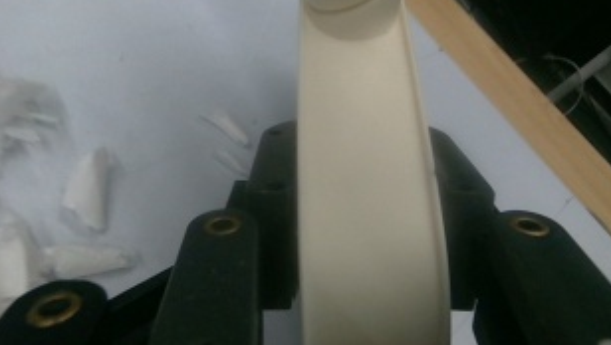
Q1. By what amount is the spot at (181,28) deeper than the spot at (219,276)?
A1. It's 14.3 cm farther away.

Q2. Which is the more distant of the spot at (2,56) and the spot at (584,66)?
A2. I'd go with the spot at (584,66).

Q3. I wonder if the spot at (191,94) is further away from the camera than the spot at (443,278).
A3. yes

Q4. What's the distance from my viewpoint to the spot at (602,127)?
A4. I'd estimate 145.3 cm.

